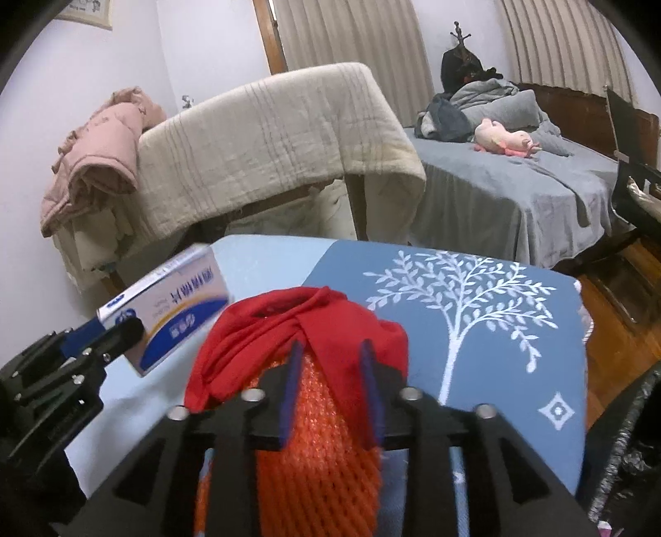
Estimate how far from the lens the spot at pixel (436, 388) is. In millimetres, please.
The camera is separated from the spot at pixel (436, 388) by 161 millimetres.
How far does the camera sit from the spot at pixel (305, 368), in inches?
Along the camera's viewing axis, the spot at pixel (305, 368) is 5.4 inches out.
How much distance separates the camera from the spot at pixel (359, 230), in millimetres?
From the viewpoint of this photo, the spot at pixel (359, 230) is 700 millimetres away.
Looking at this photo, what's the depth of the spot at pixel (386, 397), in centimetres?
The range from the camera to the spot at pixel (386, 397) is 8.1 centimetres.
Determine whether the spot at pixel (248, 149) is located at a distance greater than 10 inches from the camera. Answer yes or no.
Yes
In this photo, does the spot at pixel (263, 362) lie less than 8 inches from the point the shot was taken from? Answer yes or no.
Yes
